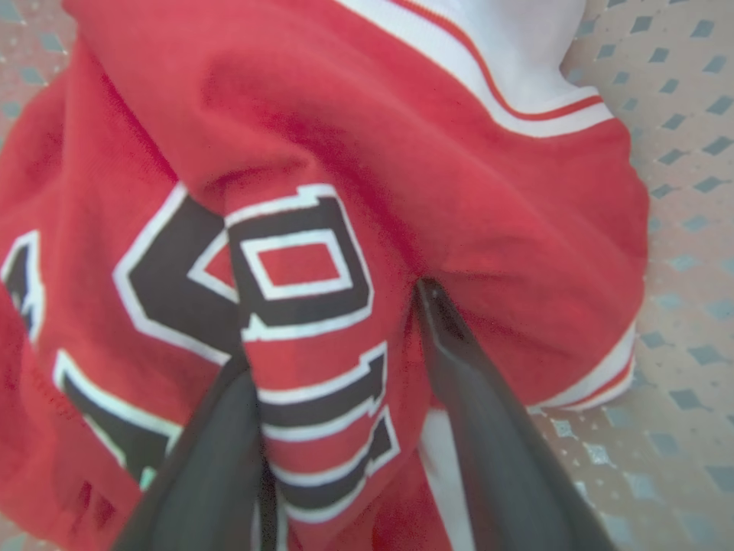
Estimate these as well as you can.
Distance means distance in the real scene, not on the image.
The vector from the spot at (678, 49) to the spot at (718, 322) has a length of 8.0 cm.
In this image, the depth of the spot at (678, 49) is roughly 10.2 cm.
The distance from the camera to the spot at (719, 43) is 9.2 cm.
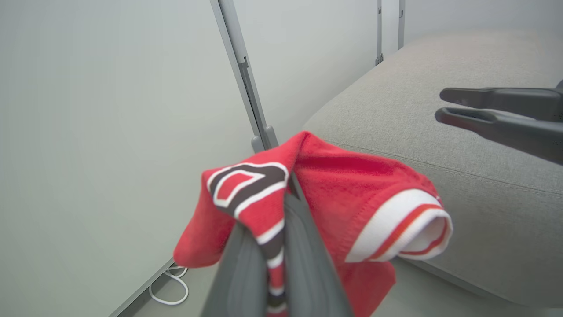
The vector from the spot at (164, 168) to the spot at (331, 39) has a length of 91.1 cm.
In this image, the depth of the spot at (331, 39) is roughly 101.1 cm.
The distance from the camera to the spot at (460, 285) is 41.5 cm.
